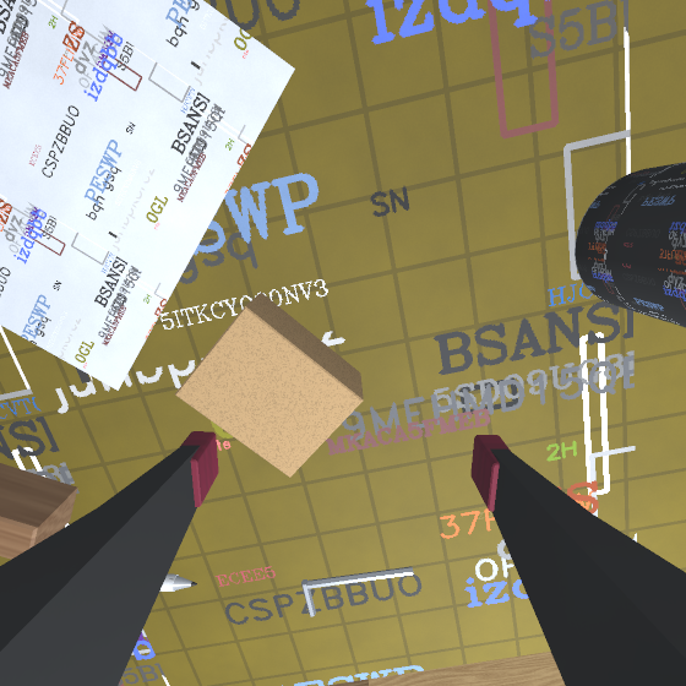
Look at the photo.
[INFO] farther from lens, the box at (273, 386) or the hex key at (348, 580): The hex key
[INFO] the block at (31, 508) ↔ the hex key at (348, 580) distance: 8.2 in
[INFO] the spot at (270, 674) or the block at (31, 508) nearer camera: The block at (31, 508)
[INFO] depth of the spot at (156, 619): 12.2 in
